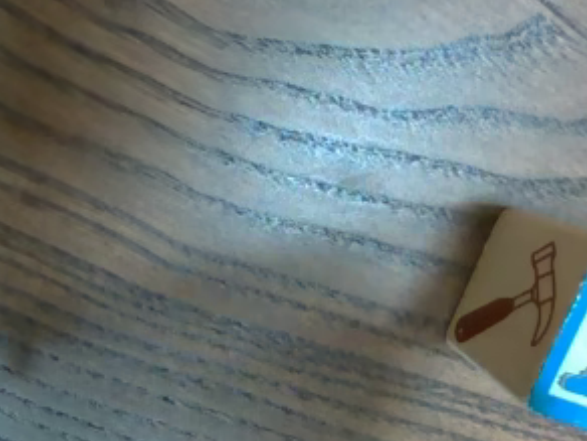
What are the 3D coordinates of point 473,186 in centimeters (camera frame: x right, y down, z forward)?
(3.5, -0.7, 13.3)

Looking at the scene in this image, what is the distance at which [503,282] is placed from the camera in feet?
0.410

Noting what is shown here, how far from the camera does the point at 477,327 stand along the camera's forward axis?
12.8 centimetres

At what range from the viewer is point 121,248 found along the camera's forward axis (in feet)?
0.395

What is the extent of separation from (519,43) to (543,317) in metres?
0.053

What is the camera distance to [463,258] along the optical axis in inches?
5.34

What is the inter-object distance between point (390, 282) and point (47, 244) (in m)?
0.067

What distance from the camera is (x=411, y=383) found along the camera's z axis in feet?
0.453

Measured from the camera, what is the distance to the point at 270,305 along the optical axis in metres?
0.129

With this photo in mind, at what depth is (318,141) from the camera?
12.5 cm

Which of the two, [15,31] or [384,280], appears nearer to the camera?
[15,31]

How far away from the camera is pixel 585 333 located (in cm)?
10.9

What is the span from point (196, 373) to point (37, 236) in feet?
0.133

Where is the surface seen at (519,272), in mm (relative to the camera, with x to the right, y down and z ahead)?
(41, 10, 122)

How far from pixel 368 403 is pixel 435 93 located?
6.4cm

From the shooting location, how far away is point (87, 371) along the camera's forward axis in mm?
123

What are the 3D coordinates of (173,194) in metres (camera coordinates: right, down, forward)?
(-0.022, -0.005, 0.121)

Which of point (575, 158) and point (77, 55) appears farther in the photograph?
point (575, 158)

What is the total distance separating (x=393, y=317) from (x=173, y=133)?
0.057 metres

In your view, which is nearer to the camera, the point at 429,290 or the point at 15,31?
the point at 15,31

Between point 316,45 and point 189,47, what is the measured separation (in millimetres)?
23
